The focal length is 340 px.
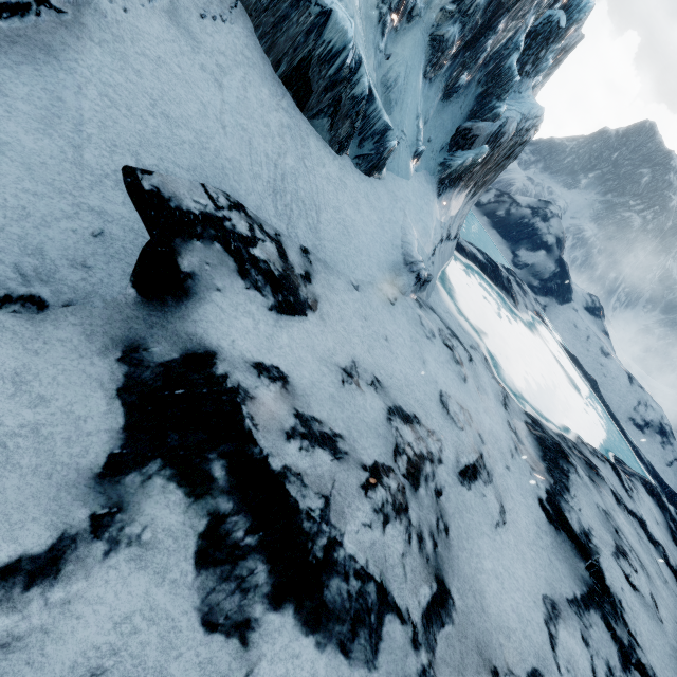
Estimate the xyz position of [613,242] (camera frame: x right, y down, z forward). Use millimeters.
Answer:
(54130, -18878, 66750)

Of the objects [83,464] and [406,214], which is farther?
[406,214]

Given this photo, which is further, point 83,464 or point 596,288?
point 596,288

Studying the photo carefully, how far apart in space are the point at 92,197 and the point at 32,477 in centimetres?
251

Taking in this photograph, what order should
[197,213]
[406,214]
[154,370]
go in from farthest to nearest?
[406,214], [197,213], [154,370]

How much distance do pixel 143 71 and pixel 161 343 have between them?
130 inches

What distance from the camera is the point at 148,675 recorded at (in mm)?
2004

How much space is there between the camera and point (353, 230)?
7.18 meters

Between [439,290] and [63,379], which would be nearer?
[63,379]

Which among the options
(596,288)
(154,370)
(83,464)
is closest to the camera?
(83,464)

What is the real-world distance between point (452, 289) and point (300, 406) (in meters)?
12.2

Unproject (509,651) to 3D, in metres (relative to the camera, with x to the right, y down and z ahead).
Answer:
(2.22, 4.06, 4.39)

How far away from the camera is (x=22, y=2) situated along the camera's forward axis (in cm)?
308

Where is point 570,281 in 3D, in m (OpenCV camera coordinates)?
(24.84, -6.06, 36.22)

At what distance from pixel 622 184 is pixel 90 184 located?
319 feet

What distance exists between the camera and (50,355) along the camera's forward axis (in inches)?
105

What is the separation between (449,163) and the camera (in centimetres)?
1146

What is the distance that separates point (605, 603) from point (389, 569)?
244 inches

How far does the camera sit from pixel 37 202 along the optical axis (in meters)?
2.92

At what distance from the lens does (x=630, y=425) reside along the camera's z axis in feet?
97.0

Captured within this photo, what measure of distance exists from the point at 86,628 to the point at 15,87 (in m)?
4.27

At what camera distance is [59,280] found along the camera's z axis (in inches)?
114

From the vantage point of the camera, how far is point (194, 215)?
3.98 metres
